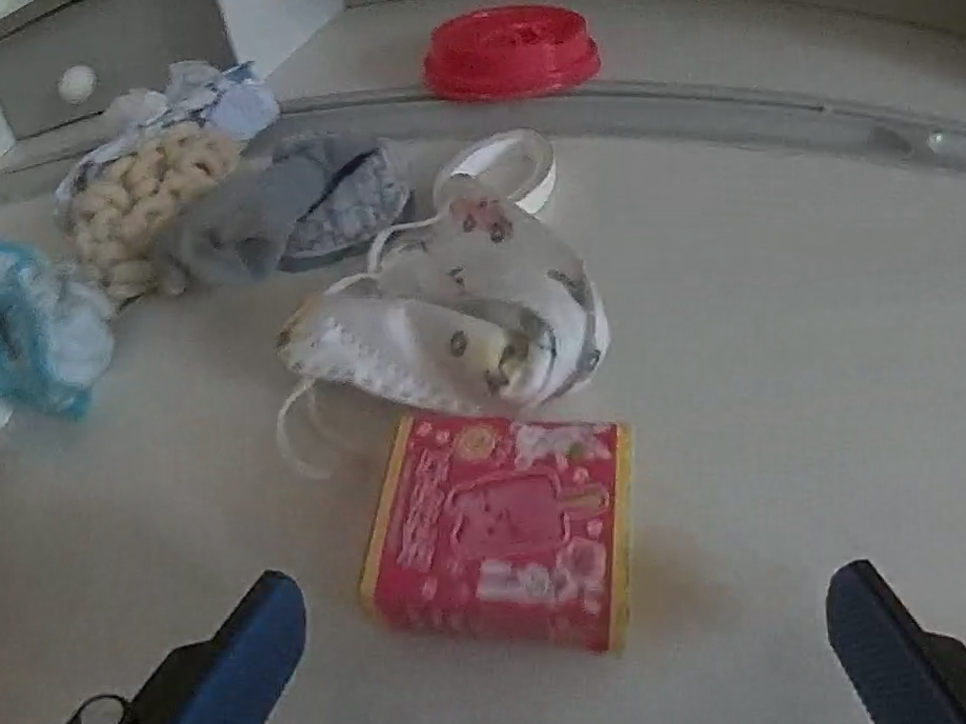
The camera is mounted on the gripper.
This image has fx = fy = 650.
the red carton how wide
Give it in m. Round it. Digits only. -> 0.05
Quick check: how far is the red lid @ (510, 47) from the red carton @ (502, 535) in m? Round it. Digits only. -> 0.22
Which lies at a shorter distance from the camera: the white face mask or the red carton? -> red carton
